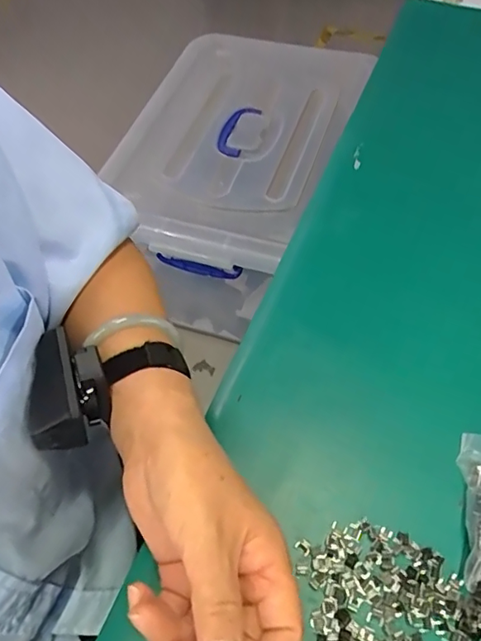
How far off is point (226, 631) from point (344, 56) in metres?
1.201

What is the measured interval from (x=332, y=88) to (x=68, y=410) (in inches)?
40.40

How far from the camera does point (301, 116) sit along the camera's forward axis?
1065 millimetres

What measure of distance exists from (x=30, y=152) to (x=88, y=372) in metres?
0.130

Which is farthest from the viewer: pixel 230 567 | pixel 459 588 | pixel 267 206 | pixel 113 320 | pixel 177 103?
pixel 177 103

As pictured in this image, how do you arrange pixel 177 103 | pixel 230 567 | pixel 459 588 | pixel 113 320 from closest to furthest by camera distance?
pixel 230 567, pixel 459 588, pixel 113 320, pixel 177 103

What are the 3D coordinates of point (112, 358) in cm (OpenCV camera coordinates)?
(-7.7, 2.3, 30.9)

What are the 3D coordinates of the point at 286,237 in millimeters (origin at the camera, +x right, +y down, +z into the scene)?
(76, -139, 852)

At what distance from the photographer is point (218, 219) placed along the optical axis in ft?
3.033

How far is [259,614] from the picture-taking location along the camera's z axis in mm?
244

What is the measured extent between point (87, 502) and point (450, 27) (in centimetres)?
68.2

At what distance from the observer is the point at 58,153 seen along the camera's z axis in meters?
0.319

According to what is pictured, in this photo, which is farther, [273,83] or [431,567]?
[273,83]

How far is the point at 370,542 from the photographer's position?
0.292 m

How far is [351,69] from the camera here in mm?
1109

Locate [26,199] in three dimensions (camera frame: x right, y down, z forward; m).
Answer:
(-0.119, -0.067, 0.284)

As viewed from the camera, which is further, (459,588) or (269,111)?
(269,111)

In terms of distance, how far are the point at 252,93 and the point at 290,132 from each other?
0.537 feet

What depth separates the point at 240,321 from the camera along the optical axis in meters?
1.173

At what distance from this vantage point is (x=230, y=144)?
40.34 inches

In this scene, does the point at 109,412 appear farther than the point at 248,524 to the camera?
Yes

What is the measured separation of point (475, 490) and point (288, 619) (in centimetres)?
13.5

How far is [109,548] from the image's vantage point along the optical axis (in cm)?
39.0
